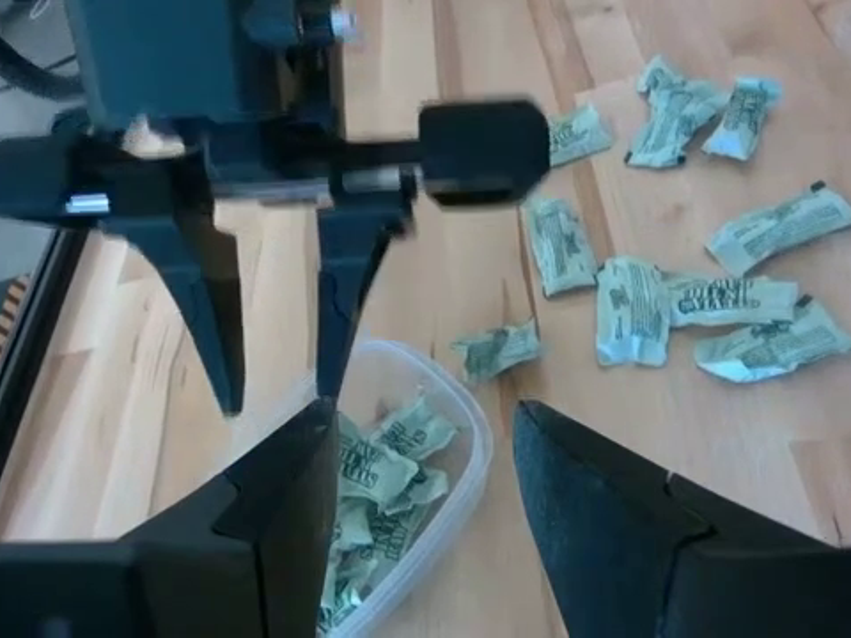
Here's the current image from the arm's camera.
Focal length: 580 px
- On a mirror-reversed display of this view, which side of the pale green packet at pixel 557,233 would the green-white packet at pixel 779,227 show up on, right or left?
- left
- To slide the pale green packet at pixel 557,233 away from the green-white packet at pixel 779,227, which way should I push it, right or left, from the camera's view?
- left
